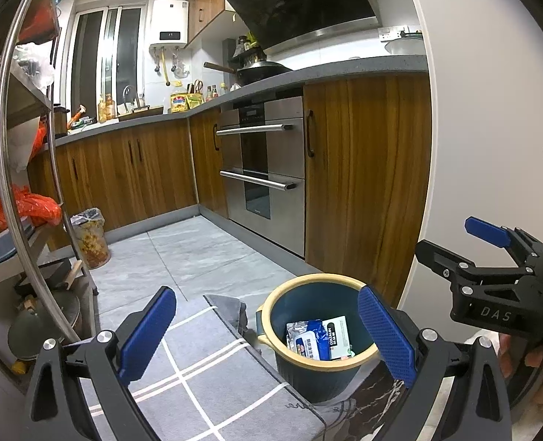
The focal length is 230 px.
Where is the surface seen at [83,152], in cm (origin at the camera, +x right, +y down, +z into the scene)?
(-118.9, -44.2, 103.1)

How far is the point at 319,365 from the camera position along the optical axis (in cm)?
30.5

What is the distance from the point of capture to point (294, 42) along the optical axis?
3.807 feet

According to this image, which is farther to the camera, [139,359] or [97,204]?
[97,204]

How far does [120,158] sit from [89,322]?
3.592 ft

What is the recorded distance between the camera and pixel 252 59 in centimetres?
148.5

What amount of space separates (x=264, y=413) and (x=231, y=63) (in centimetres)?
223.5

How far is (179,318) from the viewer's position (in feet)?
1.47

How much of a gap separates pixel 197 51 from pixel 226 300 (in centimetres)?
217.0

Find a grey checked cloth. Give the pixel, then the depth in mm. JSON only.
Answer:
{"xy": [200, 372], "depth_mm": 324}

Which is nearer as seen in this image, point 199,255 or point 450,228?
point 450,228

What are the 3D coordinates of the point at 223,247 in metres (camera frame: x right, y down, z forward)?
(-0.267, 0.149, 1.254)

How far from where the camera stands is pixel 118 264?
1083 mm

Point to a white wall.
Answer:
[489,132]

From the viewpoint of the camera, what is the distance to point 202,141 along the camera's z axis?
1.35m

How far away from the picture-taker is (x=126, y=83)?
5.068ft

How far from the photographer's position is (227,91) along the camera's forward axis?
1732 mm

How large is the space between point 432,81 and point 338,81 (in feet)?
1.04

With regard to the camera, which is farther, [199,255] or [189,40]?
[189,40]

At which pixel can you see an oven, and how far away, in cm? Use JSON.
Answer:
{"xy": [264, 171], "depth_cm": 93.5}
